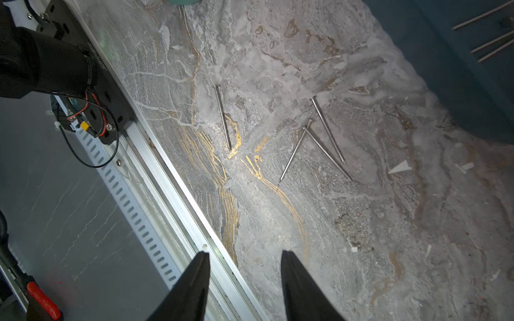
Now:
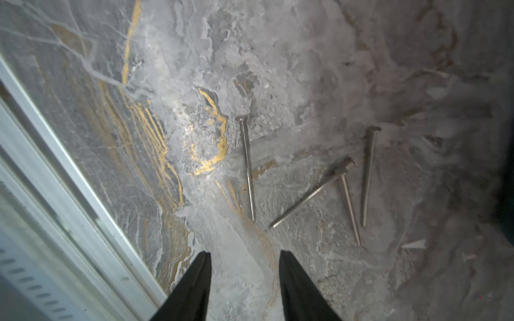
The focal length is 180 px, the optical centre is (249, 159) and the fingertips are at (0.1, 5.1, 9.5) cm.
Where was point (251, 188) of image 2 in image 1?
[260, 157]
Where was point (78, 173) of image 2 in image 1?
[178, 176]
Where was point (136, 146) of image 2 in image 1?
[200, 151]
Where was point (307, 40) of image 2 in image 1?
[261, 73]
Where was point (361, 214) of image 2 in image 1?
[338, 154]
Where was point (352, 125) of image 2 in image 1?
[301, 100]
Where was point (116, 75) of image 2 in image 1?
[189, 121]
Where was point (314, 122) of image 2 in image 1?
[279, 107]
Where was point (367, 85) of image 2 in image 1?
[298, 79]
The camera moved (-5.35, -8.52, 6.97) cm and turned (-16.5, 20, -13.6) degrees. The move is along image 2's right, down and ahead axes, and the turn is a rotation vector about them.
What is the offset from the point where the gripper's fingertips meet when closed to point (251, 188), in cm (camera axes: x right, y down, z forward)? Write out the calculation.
In image 1: (260, 157)
Lens distortion: small
With the camera's turn undone = (260, 157) rotated by (16.5, -20, 13.6) degrees = (202, 97)
Parallax in y = 97 - 188 = -91 px
Pixels from centre = 97 - 159 = -62 px
Depth = (focal length * move down - pixels from centre * move ahead) / parallax = (180 * (-8.52) - (-62) * 6.97) / (-91) = (-1533.6 - (-432.14)) / (-91) = -1101.46 / (-91) = 12.1 cm
Right of the camera ~ 0.1 cm
Down from the camera ~ 1.8 cm
From the fingertips = (right, down, depth) - fingertips = (0.1, 1.8, 12.1) - (0.1, 5.1, 9.5) = (0.0, -3.3, 2.6) cm
Between the fingers? no
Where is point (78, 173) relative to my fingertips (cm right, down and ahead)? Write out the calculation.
In image 1: (178, 176)
Lens distortion: small
With the camera's turn undone = (178, 176) rotated by (16.5, -20, 13.6) degrees = (90, 90)
Parallax in y = 90 - 173 = -83 px
Pixels from centre = 90 - 159 = -69 px
Depth = (focal length * move down - pixels from centre * move ahead) / parallax = (180 * (-8.52) - (-69) * 6.97) / (-83) = (-1533.6 - (-480.93)) / (-83) = -1052.67 / (-83) = 12.7 cm
Right of the camera = (x - centre x) * depth / focal length = (78 - 249) * 12.7 / 180 = -12.1 cm
Down from the camera = (y - centre y) * depth / focal length = (173 - 159) * 12.7 / 180 = 1.0 cm
From the fingertips = (right, down, depth) - fingertips = (-12.1, 1.0, 12.7) - (0.1, 5.1, 9.5) = (-12.2, -4.1, 3.2) cm
Between the fingers? no
